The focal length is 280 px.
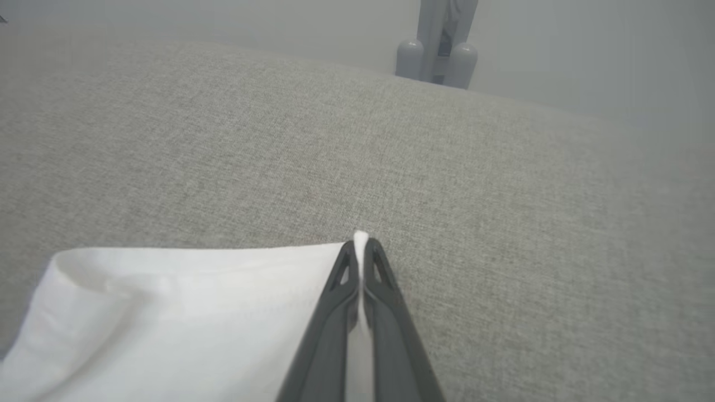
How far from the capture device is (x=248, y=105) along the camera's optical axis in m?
0.163

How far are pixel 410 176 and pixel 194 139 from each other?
0.114 meters

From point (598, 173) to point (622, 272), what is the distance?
0.058 meters

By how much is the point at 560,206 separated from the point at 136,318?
0.179m

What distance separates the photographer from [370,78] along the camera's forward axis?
18.6 centimetres

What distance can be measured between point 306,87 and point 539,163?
0.471 feet

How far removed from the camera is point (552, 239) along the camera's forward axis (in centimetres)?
12.1

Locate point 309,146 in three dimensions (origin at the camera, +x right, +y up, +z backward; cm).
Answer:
(-2.5, 2.8, -14.5)

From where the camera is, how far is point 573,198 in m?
0.135

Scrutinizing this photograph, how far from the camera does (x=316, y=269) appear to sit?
101 millimetres

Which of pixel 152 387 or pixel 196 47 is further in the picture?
pixel 196 47

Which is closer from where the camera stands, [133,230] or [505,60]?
[133,230]

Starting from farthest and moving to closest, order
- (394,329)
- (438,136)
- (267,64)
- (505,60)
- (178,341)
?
(505,60), (267,64), (438,136), (178,341), (394,329)

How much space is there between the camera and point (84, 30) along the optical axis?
8.78 inches

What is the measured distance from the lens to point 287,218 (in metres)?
0.121

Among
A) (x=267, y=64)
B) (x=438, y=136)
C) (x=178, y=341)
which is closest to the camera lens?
(x=178, y=341)

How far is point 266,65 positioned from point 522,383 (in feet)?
0.720

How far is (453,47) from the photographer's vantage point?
40.5 centimetres

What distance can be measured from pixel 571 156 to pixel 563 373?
11.5 centimetres

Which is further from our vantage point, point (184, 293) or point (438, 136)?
point (438, 136)

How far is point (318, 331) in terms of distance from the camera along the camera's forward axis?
64 mm

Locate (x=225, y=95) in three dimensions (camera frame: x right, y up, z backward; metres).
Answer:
(-0.080, 0.064, -0.168)

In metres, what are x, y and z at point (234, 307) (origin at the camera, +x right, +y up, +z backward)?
(-0.041, -0.037, -0.093)
